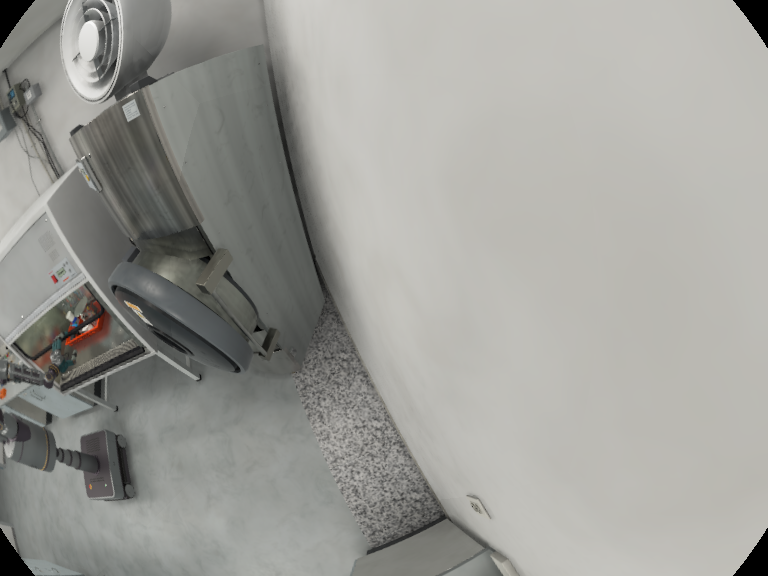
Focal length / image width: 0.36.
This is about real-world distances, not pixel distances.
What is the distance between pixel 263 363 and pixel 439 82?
195.3 cm

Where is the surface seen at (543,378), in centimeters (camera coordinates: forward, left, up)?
(25.1, -17.4, -9.8)

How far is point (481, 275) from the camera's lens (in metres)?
0.302

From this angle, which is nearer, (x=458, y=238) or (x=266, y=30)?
(x=458, y=238)

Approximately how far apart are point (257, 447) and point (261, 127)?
2038mm

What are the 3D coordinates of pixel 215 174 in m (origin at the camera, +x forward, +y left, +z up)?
(0.811, 0.620, 0.418)

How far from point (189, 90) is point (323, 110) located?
48.6 centimetres

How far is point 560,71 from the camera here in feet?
0.369

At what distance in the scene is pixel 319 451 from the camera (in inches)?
64.80

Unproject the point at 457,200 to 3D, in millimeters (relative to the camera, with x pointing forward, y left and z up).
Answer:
(290, -83, 99)

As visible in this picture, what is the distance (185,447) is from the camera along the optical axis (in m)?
1.538

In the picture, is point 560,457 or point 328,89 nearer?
point 560,457

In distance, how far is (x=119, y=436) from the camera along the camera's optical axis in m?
1.375

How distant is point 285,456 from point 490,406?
5.946ft

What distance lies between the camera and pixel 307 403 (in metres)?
1.857

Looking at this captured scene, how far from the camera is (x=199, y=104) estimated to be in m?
0.613

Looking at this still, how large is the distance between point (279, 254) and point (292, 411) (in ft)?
3.856

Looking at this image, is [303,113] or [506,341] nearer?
[506,341]

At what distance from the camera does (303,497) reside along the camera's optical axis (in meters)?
1.433

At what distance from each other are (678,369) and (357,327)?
148.6 centimetres

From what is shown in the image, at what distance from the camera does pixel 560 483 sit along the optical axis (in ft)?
0.819

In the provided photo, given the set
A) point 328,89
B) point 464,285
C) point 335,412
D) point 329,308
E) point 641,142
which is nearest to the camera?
point 641,142

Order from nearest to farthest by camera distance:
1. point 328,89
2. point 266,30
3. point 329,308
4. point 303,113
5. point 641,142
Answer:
point 641,142, point 328,89, point 303,113, point 266,30, point 329,308
